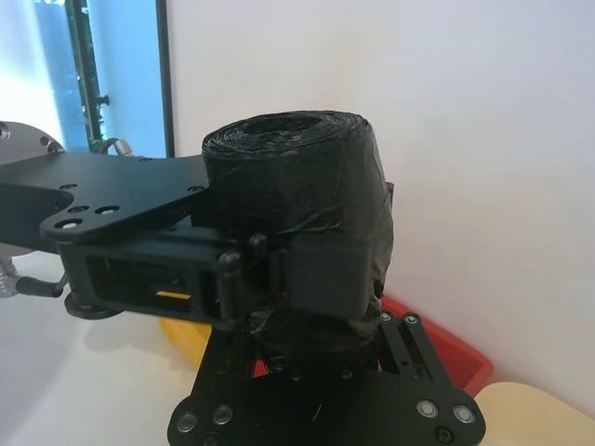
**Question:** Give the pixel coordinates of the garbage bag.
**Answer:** column 297, row 186

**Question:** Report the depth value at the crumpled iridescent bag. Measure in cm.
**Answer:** Not in view

